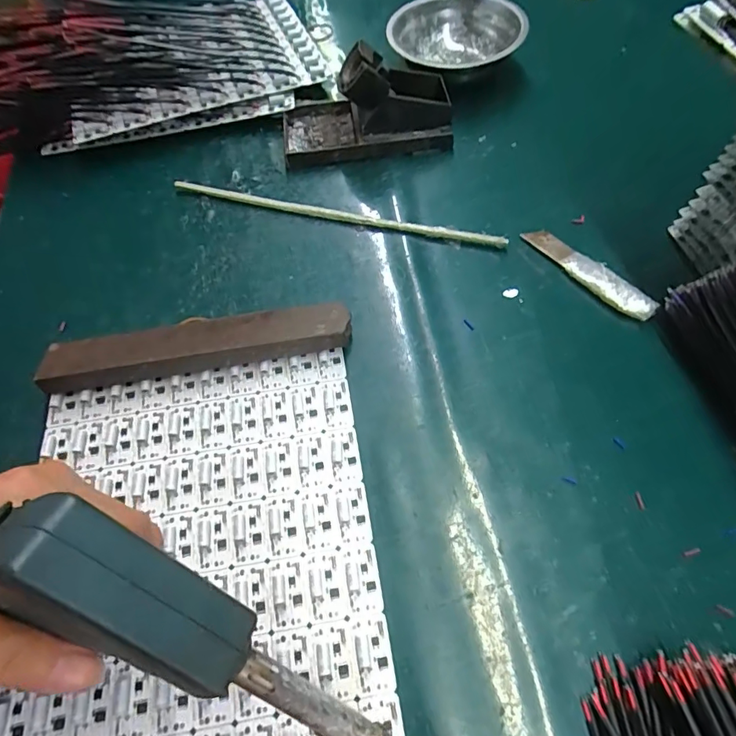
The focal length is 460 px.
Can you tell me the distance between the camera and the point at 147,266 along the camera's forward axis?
0.368 m

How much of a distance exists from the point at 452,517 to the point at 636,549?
100 millimetres

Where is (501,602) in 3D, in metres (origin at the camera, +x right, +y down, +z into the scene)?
(0.070, 0.125, 0.246)

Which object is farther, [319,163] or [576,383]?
[319,163]

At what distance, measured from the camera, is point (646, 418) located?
28.5cm

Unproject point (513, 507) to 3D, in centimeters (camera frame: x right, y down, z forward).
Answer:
(8.4, 8.1, 26.9)

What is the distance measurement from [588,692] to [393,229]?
12.42 inches

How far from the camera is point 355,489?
27.6 cm

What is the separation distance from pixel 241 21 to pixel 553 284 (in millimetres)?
429

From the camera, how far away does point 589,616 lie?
0.788 ft

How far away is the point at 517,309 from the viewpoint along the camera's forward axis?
33.0 cm

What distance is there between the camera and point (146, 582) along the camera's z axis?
0.479 feet

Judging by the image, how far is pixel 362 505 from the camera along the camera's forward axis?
0.272m

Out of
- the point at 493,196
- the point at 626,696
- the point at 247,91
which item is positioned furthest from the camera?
the point at 247,91

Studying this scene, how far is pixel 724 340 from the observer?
275 millimetres

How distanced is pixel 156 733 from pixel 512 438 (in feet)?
0.788

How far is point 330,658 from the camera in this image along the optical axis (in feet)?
0.768

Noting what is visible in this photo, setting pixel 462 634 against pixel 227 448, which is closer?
pixel 462 634

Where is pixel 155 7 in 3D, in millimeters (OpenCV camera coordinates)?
(-217, -366, 473)

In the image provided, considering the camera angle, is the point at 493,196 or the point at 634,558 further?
the point at 493,196

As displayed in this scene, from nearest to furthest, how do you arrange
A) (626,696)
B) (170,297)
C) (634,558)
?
(626,696) < (634,558) < (170,297)

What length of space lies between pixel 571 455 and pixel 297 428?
0.169m

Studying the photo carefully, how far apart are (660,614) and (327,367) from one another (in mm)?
232
